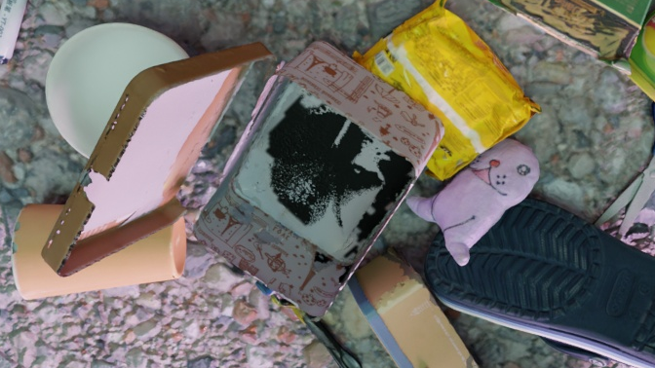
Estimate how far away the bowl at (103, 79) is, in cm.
69.2
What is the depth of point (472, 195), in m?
0.70
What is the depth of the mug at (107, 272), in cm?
73.8
